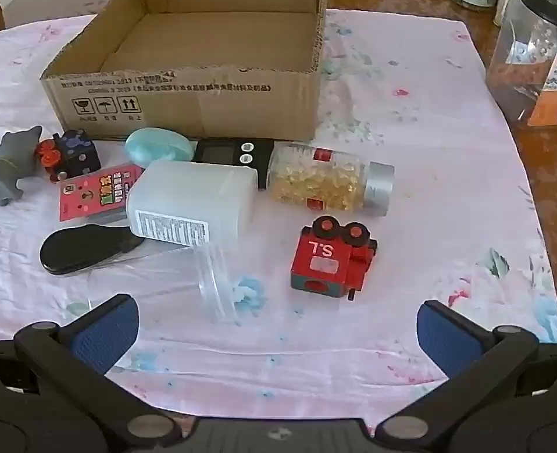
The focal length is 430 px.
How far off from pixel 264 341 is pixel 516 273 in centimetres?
19.9

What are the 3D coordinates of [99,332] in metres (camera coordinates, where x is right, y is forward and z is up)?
(-0.047, 0.105, -0.028)

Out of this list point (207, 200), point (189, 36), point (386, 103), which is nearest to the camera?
point (207, 200)

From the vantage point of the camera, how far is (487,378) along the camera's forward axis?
2.70 inches

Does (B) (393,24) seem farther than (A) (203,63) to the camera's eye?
Yes

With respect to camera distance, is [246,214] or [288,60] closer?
[246,214]

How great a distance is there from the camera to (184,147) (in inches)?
14.06

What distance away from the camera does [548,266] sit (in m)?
0.301

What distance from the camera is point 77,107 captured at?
363 mm

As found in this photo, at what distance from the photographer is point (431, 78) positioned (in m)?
0.441

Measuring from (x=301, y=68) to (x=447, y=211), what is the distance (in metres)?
0.214

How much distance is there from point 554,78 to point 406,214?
0.210m

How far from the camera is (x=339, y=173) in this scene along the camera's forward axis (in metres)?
0.309

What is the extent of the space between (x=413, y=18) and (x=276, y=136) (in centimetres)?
31.5

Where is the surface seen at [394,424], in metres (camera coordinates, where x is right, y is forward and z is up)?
(0.017, 0.059, -0.030)

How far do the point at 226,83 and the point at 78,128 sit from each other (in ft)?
0.539

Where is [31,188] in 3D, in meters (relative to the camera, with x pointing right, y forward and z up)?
(-0.234, 0.361, 0.033)

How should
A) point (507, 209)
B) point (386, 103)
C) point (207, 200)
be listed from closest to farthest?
point (207, 200) → point (507, 209) → point (386, 103)

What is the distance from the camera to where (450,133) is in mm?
389

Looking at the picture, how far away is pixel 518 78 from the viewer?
0.377 metres

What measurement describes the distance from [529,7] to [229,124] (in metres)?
0.306

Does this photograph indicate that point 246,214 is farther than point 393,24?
No

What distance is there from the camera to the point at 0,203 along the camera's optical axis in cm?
34.6
